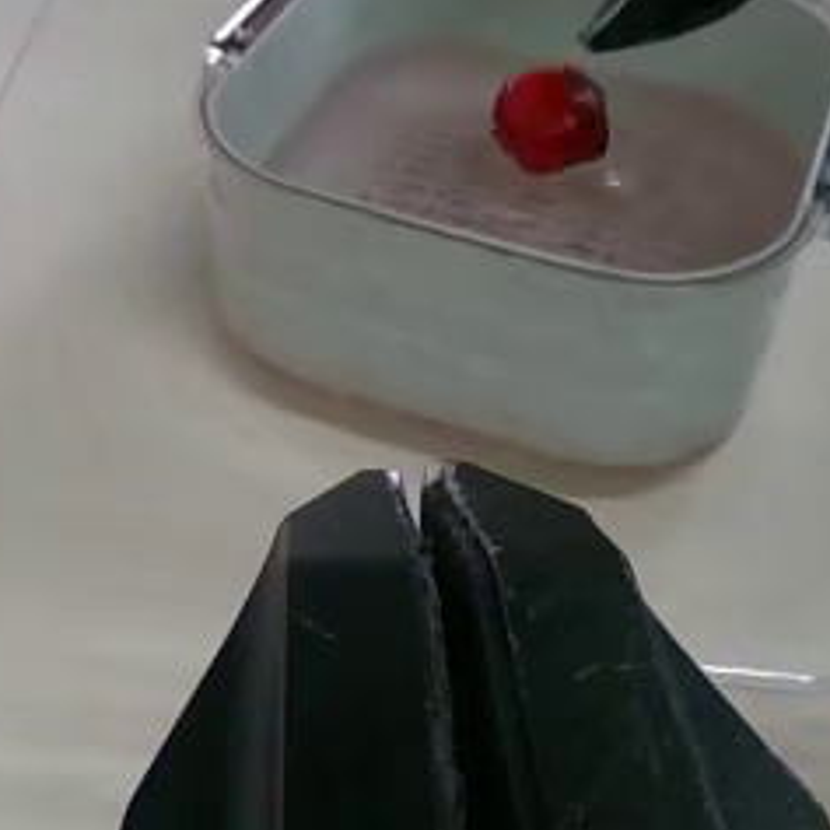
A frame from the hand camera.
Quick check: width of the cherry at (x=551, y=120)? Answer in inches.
1.2 inches
